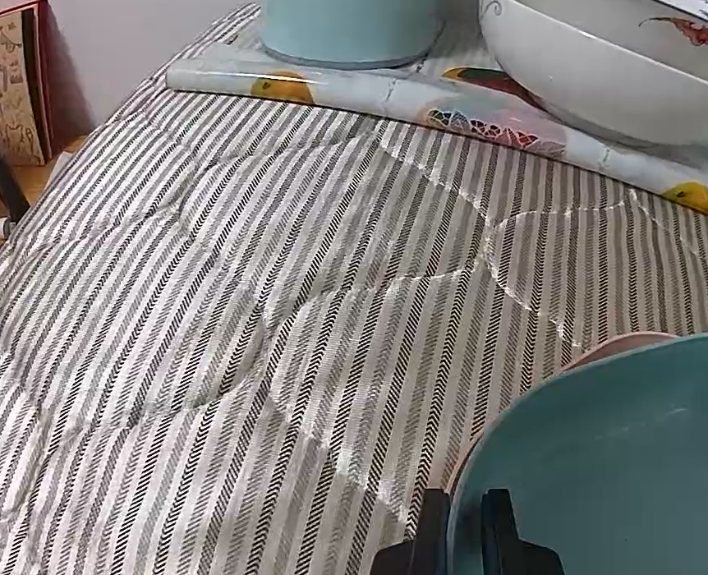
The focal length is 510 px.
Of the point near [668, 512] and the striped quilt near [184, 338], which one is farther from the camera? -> striped quilt
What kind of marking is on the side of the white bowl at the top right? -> A reddish floral design
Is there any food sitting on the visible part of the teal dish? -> No, the visible part of the teal dish is empty.
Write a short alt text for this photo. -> A gripper holds the edge of a teal dish above a striped quilted cloth, with a white bowl and a rolled patterned sheet behind.
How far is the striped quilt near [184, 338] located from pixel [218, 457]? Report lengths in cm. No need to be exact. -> 5
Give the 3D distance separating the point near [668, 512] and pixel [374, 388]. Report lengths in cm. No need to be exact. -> 11
